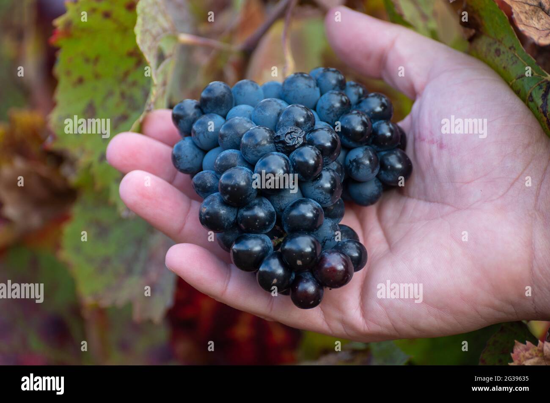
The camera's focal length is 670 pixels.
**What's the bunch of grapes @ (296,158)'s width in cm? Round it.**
I'd estimate 9 cm.

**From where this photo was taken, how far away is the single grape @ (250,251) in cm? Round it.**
The depth is 25 cm.

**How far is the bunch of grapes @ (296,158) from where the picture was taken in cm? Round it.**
The camera is 25 cm from the bunch of grapes @ (296,158).

